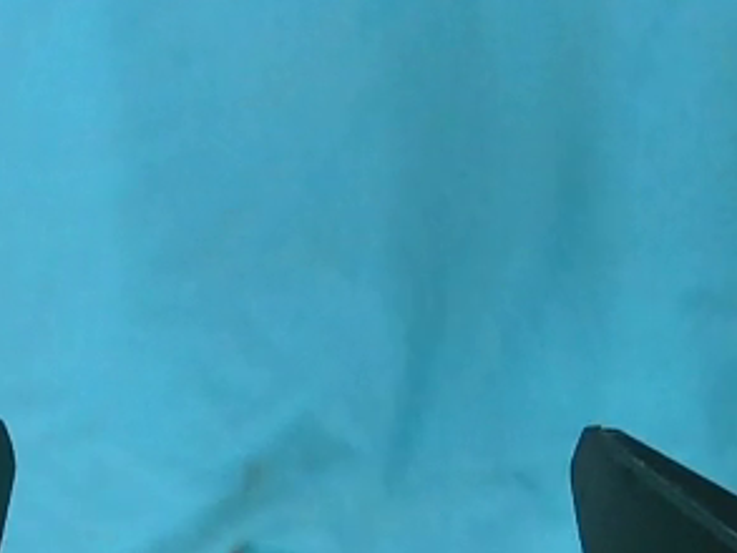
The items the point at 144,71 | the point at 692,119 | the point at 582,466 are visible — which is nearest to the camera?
the point at 582,466

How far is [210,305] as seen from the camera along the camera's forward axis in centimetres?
34.4

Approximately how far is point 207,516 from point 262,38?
168mm

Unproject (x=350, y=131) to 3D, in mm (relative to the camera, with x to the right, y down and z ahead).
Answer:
(-6, -47, 324)

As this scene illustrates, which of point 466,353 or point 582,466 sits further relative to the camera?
point 466,353

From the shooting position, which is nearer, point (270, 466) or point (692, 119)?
point (692, 119)

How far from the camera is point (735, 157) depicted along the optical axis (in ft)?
0.947

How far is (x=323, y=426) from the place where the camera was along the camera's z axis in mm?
334

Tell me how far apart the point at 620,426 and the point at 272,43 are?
0.166 m

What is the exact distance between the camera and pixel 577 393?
307 mm

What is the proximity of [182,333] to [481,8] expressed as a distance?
0.149 meters

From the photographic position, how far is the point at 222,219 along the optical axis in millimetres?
340

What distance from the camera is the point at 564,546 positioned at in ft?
1.021

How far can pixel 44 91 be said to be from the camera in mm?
360

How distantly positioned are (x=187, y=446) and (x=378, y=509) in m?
0.074

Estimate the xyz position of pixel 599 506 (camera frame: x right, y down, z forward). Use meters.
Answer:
(0.032, 0.032, 0.139)

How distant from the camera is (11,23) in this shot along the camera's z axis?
362 mm
